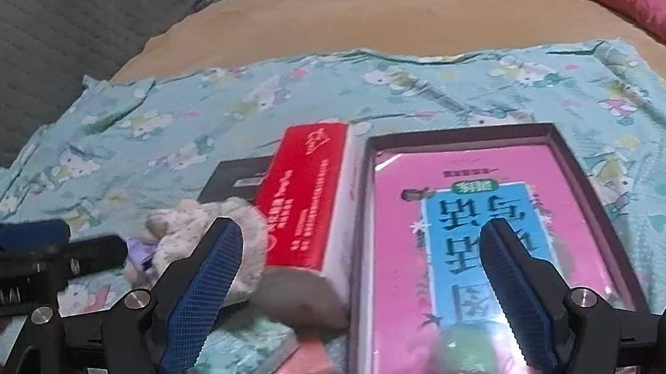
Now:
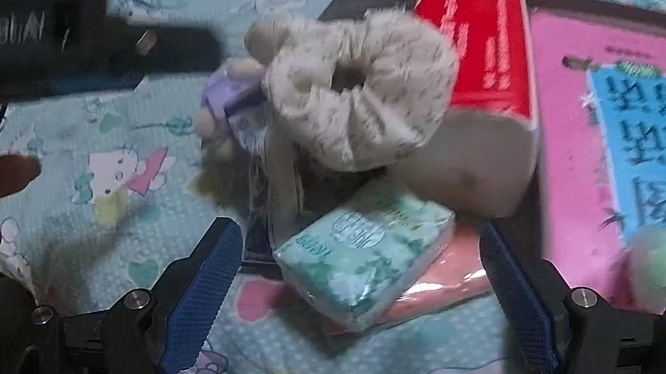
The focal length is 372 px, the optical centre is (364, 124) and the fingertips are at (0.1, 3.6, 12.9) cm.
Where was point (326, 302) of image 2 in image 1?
out of view
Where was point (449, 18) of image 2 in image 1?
[280, 195]
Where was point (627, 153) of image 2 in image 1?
[450, 265]
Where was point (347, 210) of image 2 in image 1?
[222, 330]
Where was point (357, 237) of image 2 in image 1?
[226, 347]
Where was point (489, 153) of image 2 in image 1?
[307, 291]
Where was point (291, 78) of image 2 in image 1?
[167, 259]
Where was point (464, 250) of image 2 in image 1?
[311, 352]
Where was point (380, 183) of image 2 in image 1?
[246, 310]
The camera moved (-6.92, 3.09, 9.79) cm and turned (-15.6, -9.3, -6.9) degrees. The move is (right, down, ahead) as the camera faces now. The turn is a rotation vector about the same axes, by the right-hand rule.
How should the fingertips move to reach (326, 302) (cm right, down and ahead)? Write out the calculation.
Match in image 1: out of view, so can't triangulate
Estimated depth ~ 14.5 cm
Right of the camera ~ -1.6 cm
Down from the camera ~ 7.6 cm
Offset = (right, down, depth) - fingertips = (-1.6, 7.6, 14.5) - (0.1, 3.6, 12.9) = (-1.7, 4.0, 1.6) cm
Would the fingertips close on that exact spot? no
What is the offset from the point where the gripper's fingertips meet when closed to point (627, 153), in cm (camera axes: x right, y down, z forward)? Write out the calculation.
Match in image 1: (450, 265)
Lens distortion: too large to triangulate
Estimated depth ~ 20.9 cm
Right of the camera ~ 18.1 cm
Down from the camera ~ 2.0 cm
Offset = (right, down, depth) - fingertips = (18.1, 2.0, 20.9) - (0.1, 3.6, 12.9) = (18.0, -1.6, 8.0) cm
Would the fingertips close on that exact spot? no
